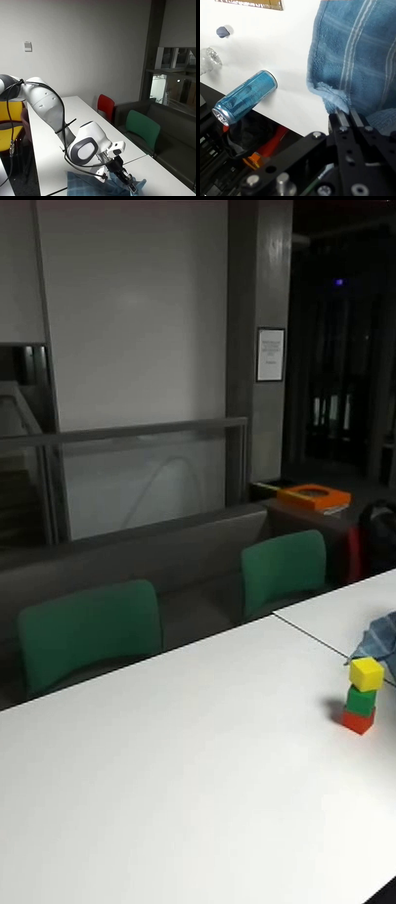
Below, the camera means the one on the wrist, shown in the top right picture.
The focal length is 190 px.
1. Which is closer to the camera if you compare the spot at pixel (264, 101) and the spot at pixel (220, 104)?
The spot at pixel (220, 104).
2. Measure how far the spot at pixel (257, 48) and the spot at pixel (210, 106) are from each other.
4.103 m.
3. Check whether the distance from the camera to the spot at pixel (268, 135) is below 2 m. True or false?
True.
4. Figure out whether the spot at pixel (257, 48) or the spot at pixel (210, 106) is nearer the camera.
The spot at pixel (257, 48).
